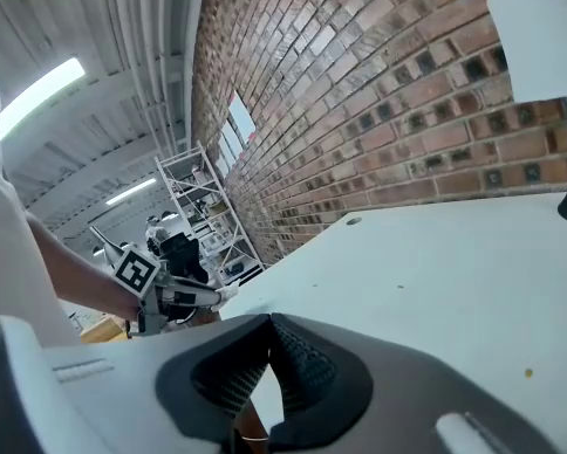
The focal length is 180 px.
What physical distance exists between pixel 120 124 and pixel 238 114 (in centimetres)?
265.1

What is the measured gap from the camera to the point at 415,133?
1.249 ft

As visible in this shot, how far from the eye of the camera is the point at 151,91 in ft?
4.72

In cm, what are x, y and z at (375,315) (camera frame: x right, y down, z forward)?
(13.1, 12.3, 22.0)

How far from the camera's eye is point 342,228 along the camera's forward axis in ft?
1.92

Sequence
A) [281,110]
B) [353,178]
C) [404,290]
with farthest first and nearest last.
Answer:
[281,110], [353,178], [404,290]

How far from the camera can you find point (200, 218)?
84.61 inches

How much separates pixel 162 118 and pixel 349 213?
2745mm

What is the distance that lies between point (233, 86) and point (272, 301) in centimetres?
120.1

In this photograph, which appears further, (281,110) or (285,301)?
(281,110)

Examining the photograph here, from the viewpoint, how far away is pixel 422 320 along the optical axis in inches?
6.84

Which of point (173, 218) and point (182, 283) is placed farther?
point (173, 218)

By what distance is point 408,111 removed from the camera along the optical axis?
364 millimetres

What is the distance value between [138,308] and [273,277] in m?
0.33

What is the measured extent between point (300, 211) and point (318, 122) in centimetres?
50.7

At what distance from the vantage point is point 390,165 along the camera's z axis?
0.49 meters

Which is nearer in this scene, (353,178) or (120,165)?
(353,178)

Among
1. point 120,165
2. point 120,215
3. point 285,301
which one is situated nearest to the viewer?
point 285,301

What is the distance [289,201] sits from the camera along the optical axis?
1068 mm

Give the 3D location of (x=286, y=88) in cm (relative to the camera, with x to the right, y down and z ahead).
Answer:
(2.2, -58.2, 63.0)

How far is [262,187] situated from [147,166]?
381.0cm

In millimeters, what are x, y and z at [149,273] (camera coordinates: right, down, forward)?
(-213, 74, 231)

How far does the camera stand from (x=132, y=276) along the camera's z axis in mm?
218
